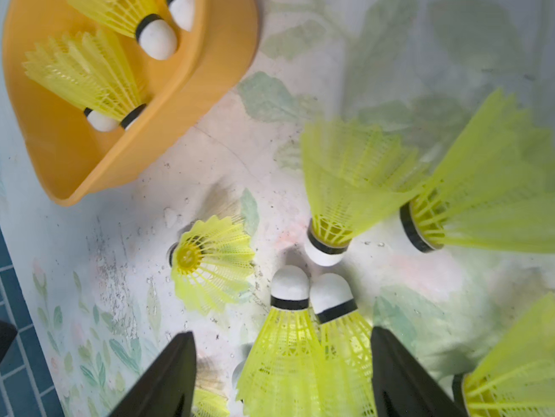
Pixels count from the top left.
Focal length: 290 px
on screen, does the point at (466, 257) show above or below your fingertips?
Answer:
above
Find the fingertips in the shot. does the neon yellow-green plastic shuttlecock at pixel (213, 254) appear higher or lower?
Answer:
higher
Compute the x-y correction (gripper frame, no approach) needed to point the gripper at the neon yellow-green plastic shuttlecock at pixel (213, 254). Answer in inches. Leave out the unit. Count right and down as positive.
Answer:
-1.9, 2.4
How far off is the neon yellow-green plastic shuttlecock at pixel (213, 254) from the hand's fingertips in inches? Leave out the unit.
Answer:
5.4
